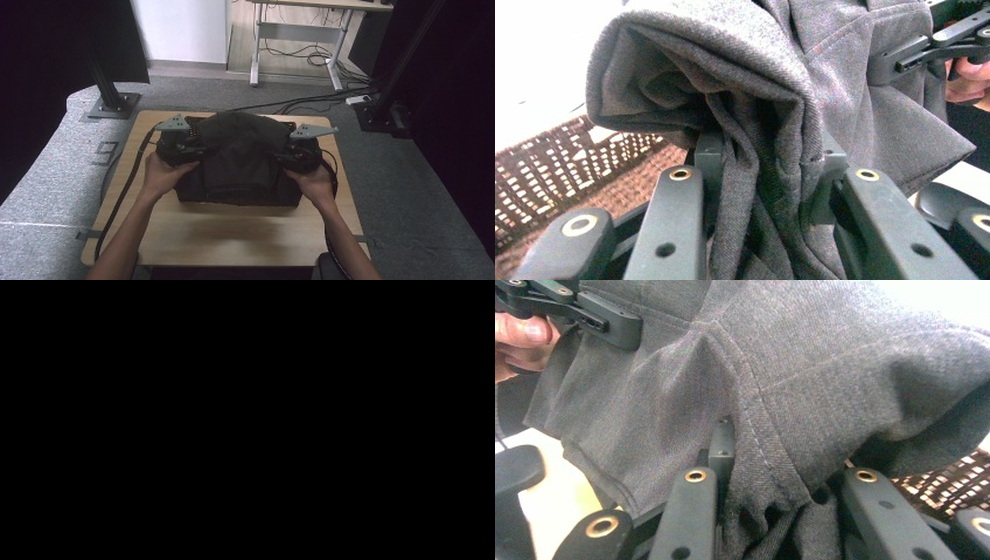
measured depth of point (780, 117) (mm):
76
depth at point (650, 64) (mm):
77
distance camera to the grey cloth at (758, 87) (mm):
69
estimated 3D distance, point (755, 52) to the grey cloth at (758, 87) (mm):
9
point (755, 52) camera depth (mm):
65
